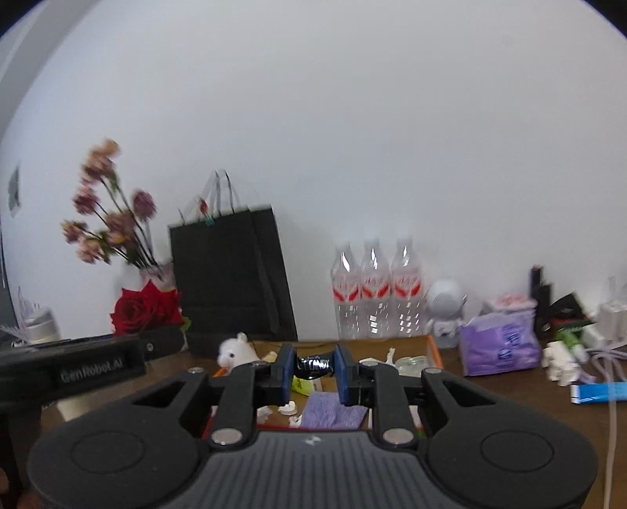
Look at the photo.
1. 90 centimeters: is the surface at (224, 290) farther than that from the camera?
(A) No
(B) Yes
A
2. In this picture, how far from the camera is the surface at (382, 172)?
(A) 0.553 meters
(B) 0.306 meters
A
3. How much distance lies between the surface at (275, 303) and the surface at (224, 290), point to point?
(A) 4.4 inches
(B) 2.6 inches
A
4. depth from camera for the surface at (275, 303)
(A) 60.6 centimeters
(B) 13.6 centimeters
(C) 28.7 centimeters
A
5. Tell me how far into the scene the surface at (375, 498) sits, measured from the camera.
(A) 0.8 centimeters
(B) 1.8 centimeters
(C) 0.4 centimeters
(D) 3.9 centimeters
D
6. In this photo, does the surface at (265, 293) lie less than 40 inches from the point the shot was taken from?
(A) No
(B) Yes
B
